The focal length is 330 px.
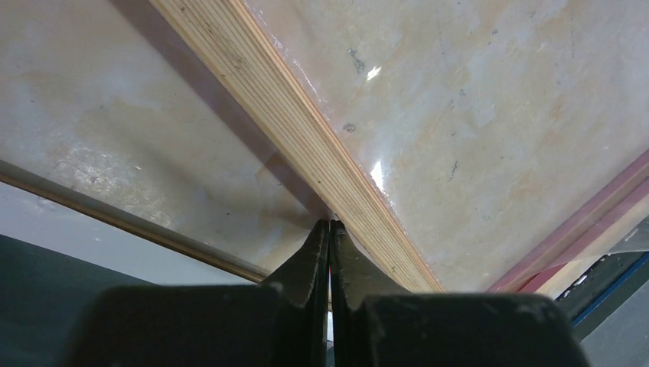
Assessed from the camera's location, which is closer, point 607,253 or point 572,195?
point 572,195

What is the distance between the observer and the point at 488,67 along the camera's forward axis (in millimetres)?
151

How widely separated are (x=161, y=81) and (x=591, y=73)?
8.50 inches

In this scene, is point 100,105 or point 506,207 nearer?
point 100,105

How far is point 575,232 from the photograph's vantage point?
0.822 ft

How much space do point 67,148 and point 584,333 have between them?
0.484 m

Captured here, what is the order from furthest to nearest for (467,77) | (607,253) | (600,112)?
(607,253), (600,112), (467,77)

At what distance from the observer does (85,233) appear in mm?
108

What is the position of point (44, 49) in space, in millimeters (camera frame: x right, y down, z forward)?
(-75, -35, 86)

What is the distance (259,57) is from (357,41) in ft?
0.134

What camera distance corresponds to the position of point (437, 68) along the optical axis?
139 mm

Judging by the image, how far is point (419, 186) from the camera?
166 mm

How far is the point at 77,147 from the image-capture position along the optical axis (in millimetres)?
99

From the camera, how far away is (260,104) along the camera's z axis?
0.104 metres

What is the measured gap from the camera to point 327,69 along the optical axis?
12.0 centimetres

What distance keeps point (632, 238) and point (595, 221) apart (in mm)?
81

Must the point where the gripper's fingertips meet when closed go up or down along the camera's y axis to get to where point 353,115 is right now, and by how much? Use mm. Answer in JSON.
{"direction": "up", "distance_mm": 47}

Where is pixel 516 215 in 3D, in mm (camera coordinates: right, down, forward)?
(122, 21, 215)

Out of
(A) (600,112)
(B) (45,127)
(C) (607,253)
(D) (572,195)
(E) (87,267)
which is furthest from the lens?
(C) (607,253)

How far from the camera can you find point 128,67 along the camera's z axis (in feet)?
0.314

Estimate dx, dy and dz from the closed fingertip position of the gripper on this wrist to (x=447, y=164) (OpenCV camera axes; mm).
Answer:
(60, -29, 19)

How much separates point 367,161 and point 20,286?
0.132m

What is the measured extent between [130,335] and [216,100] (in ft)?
0.299

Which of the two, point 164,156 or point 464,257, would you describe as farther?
point 464,257

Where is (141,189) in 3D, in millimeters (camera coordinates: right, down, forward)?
(-64, 2, 112)

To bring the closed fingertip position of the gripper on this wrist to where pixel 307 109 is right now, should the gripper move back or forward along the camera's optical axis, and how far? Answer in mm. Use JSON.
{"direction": "back", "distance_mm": 39}

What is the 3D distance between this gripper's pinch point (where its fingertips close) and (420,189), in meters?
0.052
